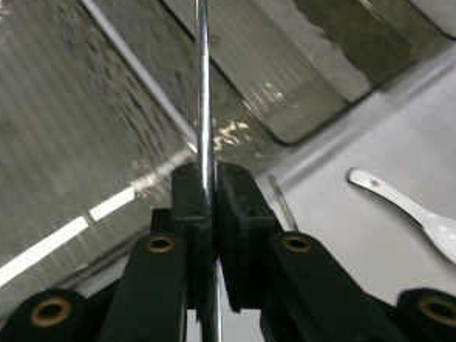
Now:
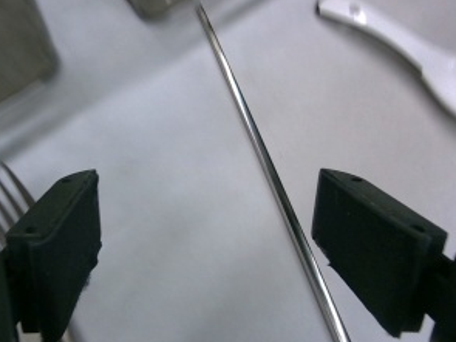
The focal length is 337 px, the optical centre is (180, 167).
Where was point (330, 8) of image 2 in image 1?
[357, 181]
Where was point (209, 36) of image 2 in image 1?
[278, 196]
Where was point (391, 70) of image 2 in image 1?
[402, 223]
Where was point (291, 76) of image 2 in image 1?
[334, 226]
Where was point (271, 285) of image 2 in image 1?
out of view
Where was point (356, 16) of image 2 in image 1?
[375, 187]
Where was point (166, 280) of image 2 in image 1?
out of view
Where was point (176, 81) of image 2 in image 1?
hidden
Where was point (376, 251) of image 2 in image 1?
on the gripper
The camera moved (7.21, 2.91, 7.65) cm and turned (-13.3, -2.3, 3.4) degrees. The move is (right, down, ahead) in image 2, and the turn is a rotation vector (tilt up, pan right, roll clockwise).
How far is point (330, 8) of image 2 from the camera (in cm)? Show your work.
In image 1: (357, 181)
Lens distortion: small
Without the rotation = (357, 181) rotated by (13.3, 2.3, -3.4) degrees = (377, 90)
Shift in y = 90 - 8 = 82 px
Pixels from centre = 90 - 167 = -77 px
Depth = (focal length · move down - pixels from centre · move ahead) / shift = (337 · 2.91 - (-77) · 7.65) / 82 = (980.67 - (-589.05)) / 82 = 1569.72 / 82 = 19.1 cm
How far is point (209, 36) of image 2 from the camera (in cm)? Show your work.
In image 1: (278, 196)
Lens distortion: small
Without the rotation = (278, 196) rotated by (13.3, 2.3, -3.4) degrees = (293, 111)
Shift in x = 293 - 209 = 84 px
Pixels from centre = 293 - 180 = 113 px
Depth = (focal length · move right - pixels from centre · move ahead) / shift = (337 · 7.21 - 113 · 7.65) / 84 = (2429.77 - 864.45) / 84 = 1565.32 / 84 = 18.6 cm
